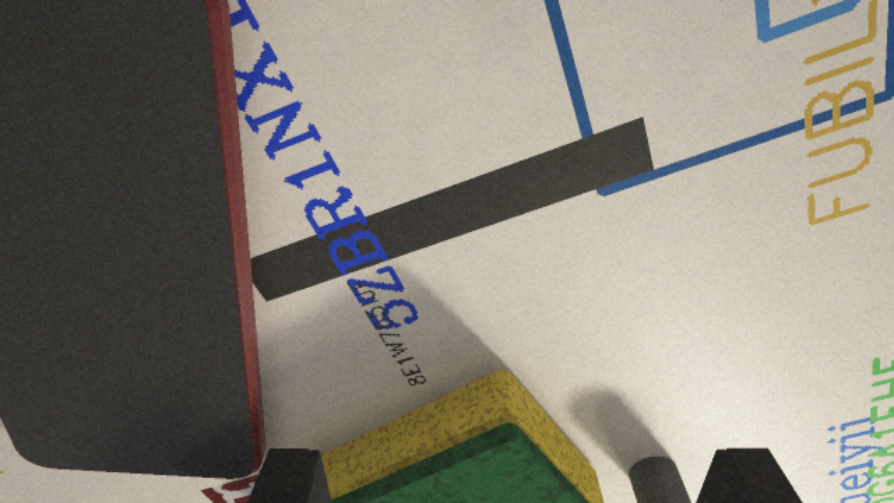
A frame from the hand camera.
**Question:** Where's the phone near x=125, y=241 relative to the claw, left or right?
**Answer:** Left!

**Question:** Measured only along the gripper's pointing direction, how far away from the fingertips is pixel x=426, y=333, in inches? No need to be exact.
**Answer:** 2in more.

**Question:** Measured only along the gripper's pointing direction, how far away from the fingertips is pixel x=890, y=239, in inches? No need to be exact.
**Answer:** It's 2in.

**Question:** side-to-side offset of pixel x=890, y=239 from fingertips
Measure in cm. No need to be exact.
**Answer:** That's 10cm to the right.

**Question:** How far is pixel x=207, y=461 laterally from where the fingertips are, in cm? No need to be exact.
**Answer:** It's 9cm to the left.

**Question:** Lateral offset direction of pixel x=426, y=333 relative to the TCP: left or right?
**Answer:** I'm going with left.

